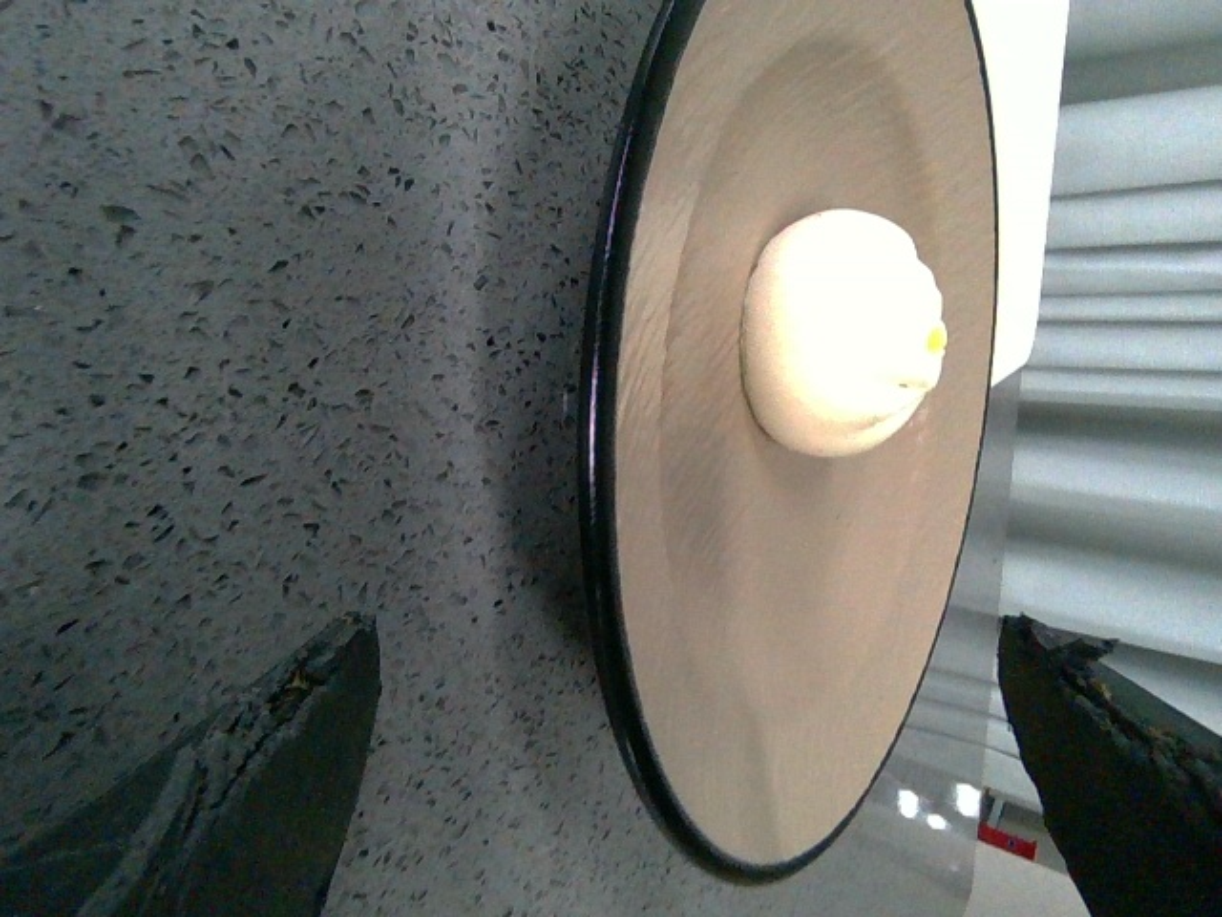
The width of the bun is 4 centimetres.
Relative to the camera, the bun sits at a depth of 16 centimetres.
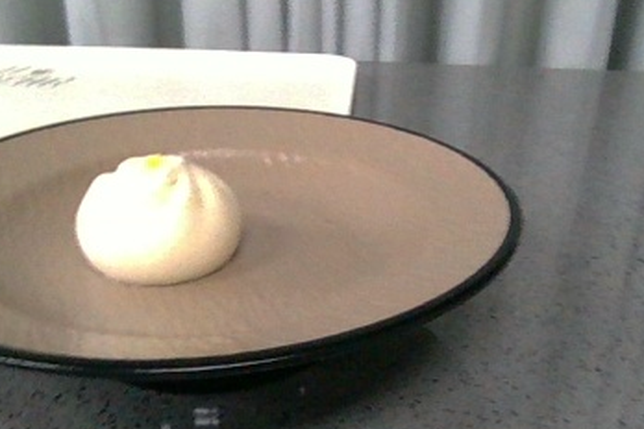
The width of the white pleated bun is 6 centimetres.
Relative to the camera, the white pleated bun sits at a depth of 24 centimetres.
